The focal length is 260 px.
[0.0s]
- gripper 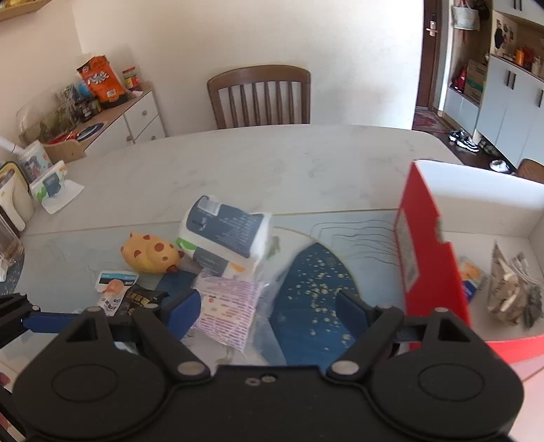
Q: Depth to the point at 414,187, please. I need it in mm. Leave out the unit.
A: 256
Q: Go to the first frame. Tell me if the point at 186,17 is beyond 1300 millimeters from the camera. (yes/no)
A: no
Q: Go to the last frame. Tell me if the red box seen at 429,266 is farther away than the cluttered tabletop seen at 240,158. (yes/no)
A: no
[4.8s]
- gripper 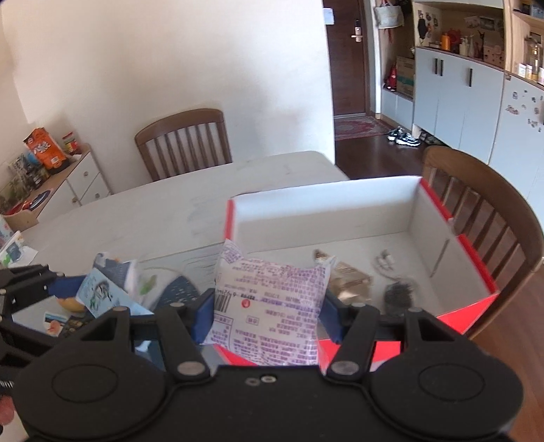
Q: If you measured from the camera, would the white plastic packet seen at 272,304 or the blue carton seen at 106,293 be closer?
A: white plastic packet
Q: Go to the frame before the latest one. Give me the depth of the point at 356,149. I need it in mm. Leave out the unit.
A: 479
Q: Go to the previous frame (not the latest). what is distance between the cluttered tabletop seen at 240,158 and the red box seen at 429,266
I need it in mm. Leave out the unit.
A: 384
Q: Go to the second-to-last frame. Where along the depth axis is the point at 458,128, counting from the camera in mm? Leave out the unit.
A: 2081
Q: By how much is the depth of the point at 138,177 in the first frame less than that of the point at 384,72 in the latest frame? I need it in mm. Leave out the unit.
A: 1856
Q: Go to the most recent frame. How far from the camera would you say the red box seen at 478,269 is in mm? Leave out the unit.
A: 207
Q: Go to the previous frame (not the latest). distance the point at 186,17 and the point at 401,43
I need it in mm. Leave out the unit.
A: 944
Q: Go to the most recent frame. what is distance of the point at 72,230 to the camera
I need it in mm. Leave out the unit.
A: 560
